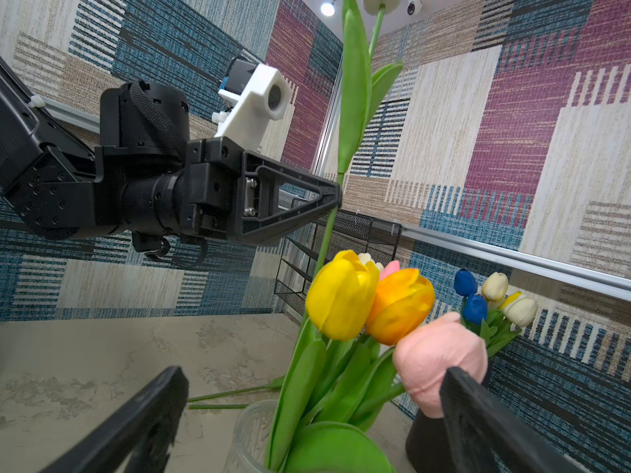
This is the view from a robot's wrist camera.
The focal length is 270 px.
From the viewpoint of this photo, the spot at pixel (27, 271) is 56.4 centimeters away.
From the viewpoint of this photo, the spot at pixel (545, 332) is 49.3 centimeters away.
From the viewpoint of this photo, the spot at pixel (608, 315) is 43.9 centimeters away.
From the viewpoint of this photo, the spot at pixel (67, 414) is 37.0 centimeters away.
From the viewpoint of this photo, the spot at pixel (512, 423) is 6.8 centimeters away.
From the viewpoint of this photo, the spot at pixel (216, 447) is 39.1 centimeters away.
